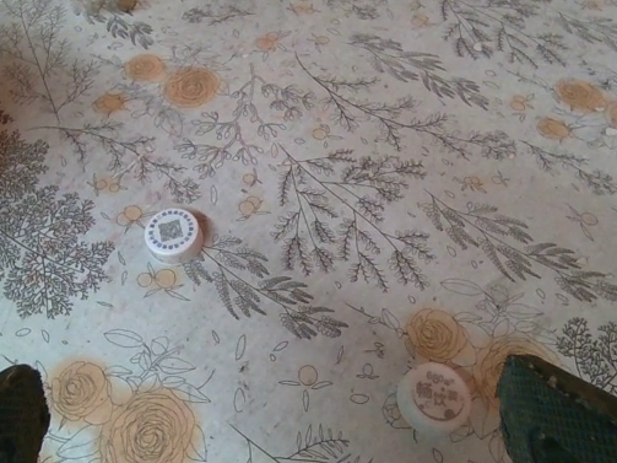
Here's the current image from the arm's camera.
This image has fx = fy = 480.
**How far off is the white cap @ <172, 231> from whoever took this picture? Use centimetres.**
25.3

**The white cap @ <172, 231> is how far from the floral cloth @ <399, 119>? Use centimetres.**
16.0

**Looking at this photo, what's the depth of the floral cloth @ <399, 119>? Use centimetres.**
30.4

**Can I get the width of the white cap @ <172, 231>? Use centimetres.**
3.0

